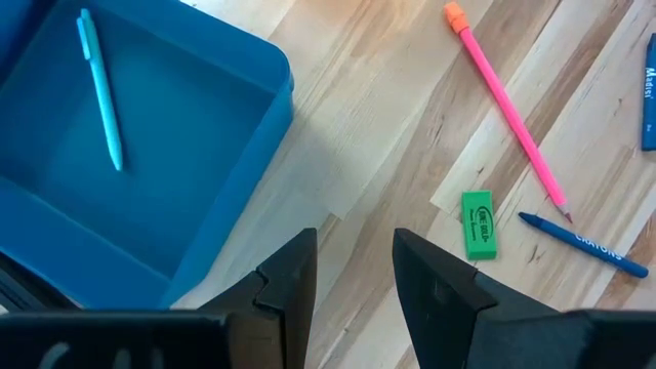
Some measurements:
Q: lateral offset of the green eraser from the end effector's fingertips. Give it in inches. Leave out the unit. Positive means left.
-3.7
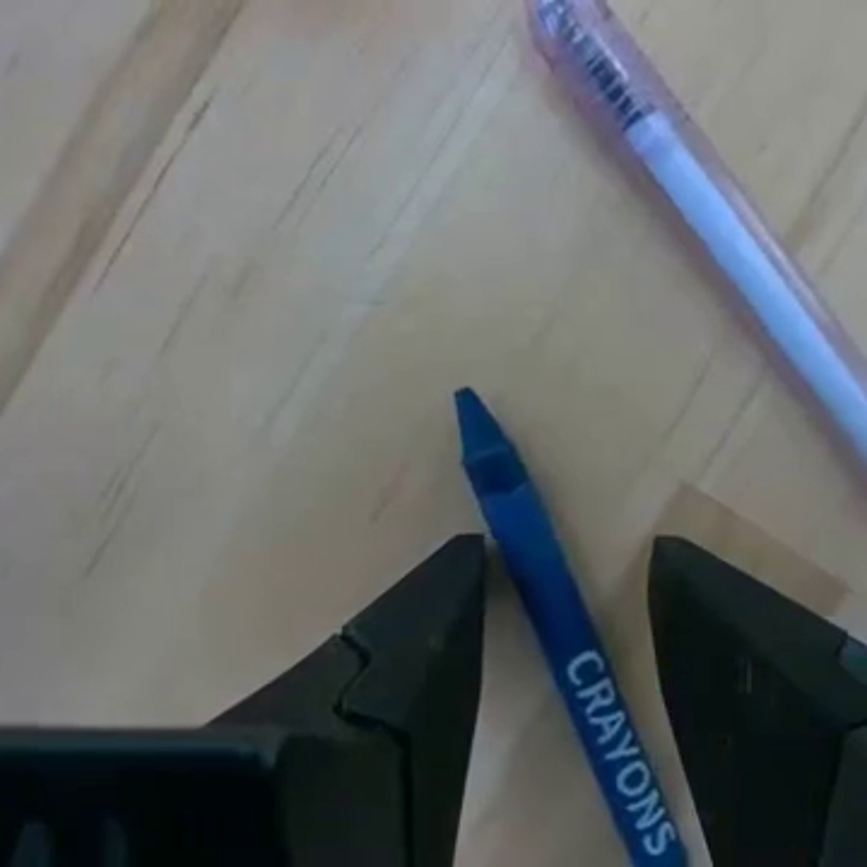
Q: lateral offset of the blue crayon at pixel (550,612) from the end effector's fingertips. Give it in inches. Leave out the unit. Use signs: + is left.
0.2
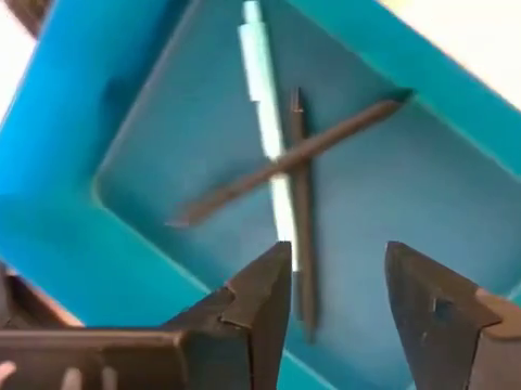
Q: lateral offset of the pale stick at pixel (265,119) from the end effector's fingertips. Give it in inches. Leave out the unit. Count left as positive.
1.4
